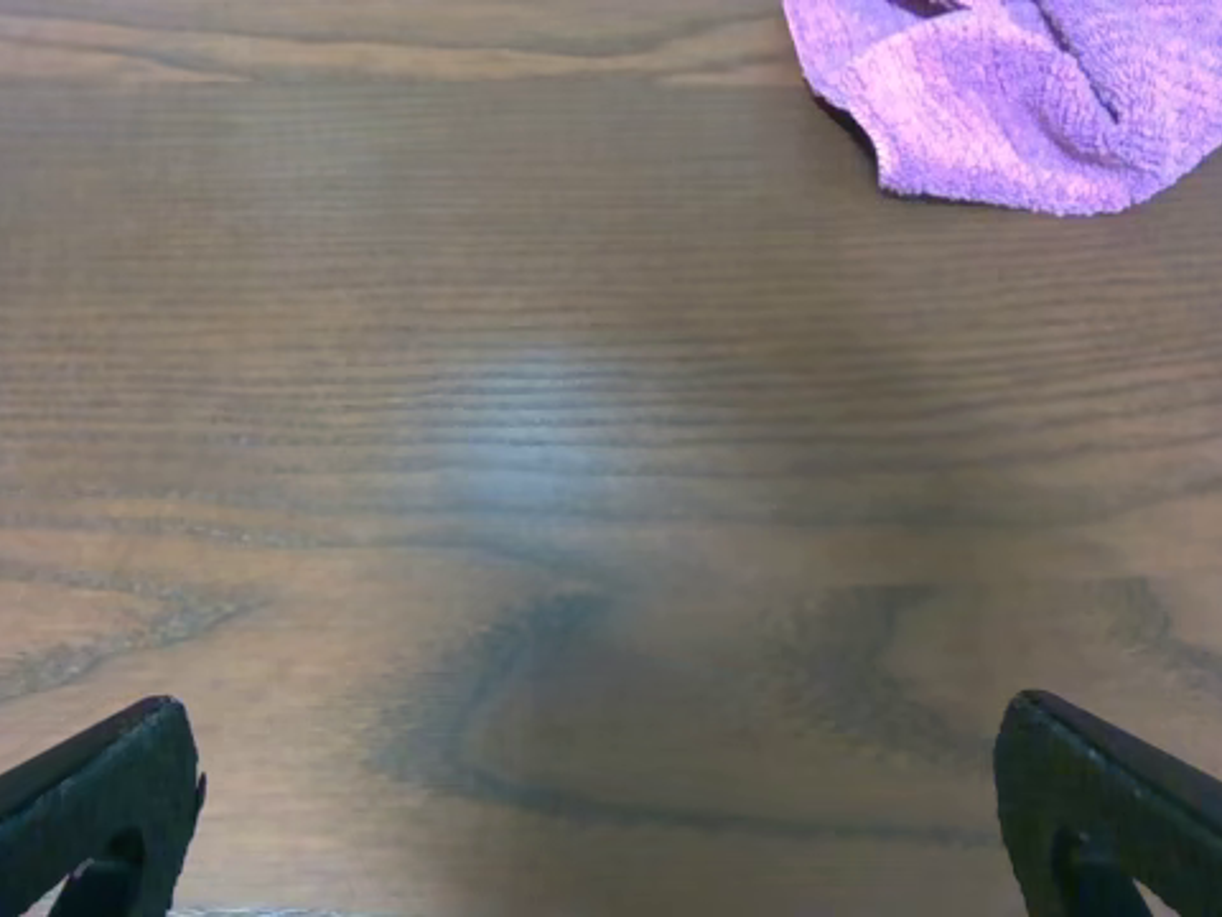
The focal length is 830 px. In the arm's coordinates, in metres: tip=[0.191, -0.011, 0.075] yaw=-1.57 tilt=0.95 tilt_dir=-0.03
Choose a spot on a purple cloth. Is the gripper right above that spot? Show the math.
Purple cloth: at (1045, 105)
Where the gripper would land: (567, 833)
Error right in the picture ≈ 0.143 m
Error up in the picture ≈ 0.202 m
Picture right, in the arm's axes = (cos(yaw), sin(yaw)) = (cos(-1.57), sin(-1.57)) = (0.001, -1.000)
Picture up, in the arm's axes = (-sin(yaw), cos(yaw)) = (1.000, 0.001)
Move = error right × picture right + error up × picture up = 0.143 × (0.001, -1.000) + 0.202 × (1.000, 0.001) = (0.202, -0.143) m
New position = tip + move = (0.191, -0.011) + (0.202, -0.143) = (0.393, -0.154) m
Length of the move = √(0.202² + (-0.143)²) = 0.247 m
Lined up (within 0.02 m)? 0.247 ≥ 0.02, so no
